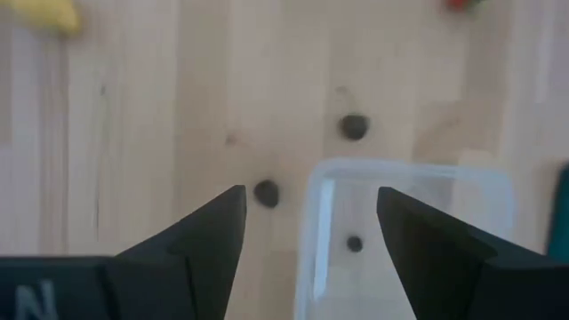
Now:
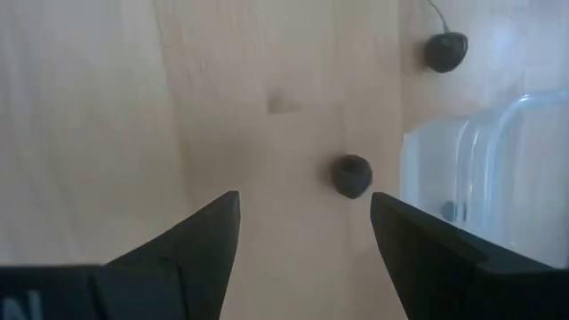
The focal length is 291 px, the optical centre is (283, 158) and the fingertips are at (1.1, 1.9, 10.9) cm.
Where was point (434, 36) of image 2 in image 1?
[347, 116]
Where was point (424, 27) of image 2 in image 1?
[343, 109]
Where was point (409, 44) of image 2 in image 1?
[332, 120]
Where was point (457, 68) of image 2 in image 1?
[363, 139]
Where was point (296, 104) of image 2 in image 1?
[243, 143]
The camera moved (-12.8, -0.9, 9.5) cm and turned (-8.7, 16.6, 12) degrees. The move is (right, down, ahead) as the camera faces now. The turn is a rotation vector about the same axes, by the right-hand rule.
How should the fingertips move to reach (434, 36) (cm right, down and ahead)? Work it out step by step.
Match in image 1: (347, 116)
Lens distortion: small
Corrected for the turn = (347, 116) rotated by (8.7, -16.6, -12) degrees = (248, 67)
Parallax in x = 248 - 434 = -186 px
Pixels from centre = 248 - 283 = -35 px
Depth = (focal length × move right - pixels from centre × move ahead) / parallax = (291 × (-12.8) - (-35) × 9.5) / (-186) = (-3724.8 - (-332.5)) / (-186) = -3392.3 / (-186) = 18.2 cm
Right of the camera = (x - centre x) × depth / focal length = (434 - 283) × 18.2 / 291 = 9.4 cm
Down from the camera = (y - centre y) × depth / focal length = (36 - 158) × 18.2 / 291 = -7.6 cm
Offset = (right, down, depth) - fingertips = (9.4, -7.6, 18.2) - (1.1, 1.9, 10.9) = (8.3, -9.5, 7.3) cm
Would the fingertips close on that exact spot? no
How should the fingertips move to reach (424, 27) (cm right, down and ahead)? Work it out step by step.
Match in image 1: (343, 109)
Lens distortion: small
Corrected for the turn = (343, 109) rotated by (8.7, -16.6, -12) degrees = (242, 60)
Parallax in x = 242 - 424 = -182 px
Pixels from centre = 242 - 283 = -41 px
Depth = (focal length × move right - pixels from centre × move ahead) / parallax = (291 × (-12.8) - (-41) × 9.5) / (-182) = (-3724.8 - (-389.5)) / (-182) = -3335.3 / (-182) = 18.3 cm
Right of the camera ≈ 9.0 cm
Down from the camera ≈ -8.4 cm
Offset = (right, down, depth) - fingertips = (9.0, -8.4, 18.3) - (1.1, 1.9, 10.9) = (7.9, -10.3, 7.4) cm
Would the fingertips close on that exact spot? no
